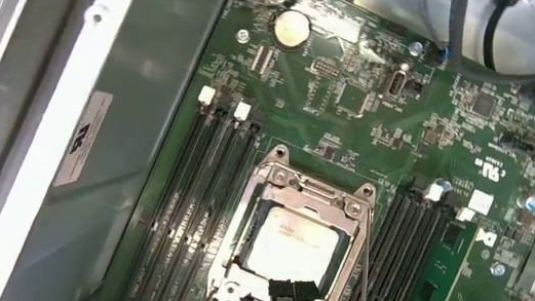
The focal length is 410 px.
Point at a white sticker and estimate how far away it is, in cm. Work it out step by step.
Location: (75, 171)
Opposite edges: (64, 184), (103, 92)
Span in the image = sqrt((103 - 64)^2 + (184 - 92)^2) = 100 px
Real span ≈ 3.0 cm
Distance from the camera = focal length * real span / span in the image = 410 * 3.0 / 100 = 12.3 cm
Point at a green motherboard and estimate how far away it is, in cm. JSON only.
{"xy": [359, 97], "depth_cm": 23.9}
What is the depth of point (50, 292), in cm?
16.1
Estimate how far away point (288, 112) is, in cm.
23.7
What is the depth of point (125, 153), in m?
0.176
